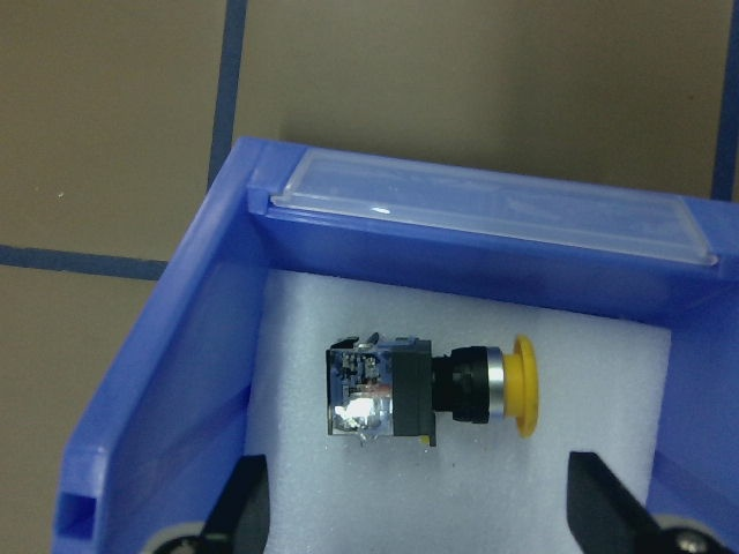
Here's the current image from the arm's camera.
(1) how far ahead along the gripper direction is the white foam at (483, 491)
In mm, please. Just the number.
Solution: 62
(2) What move in the plane at right angles to the fingers makes the tool tip face the white foam head-on, in mm? Just the number. Positive means right and down.
Solution: 34, 39
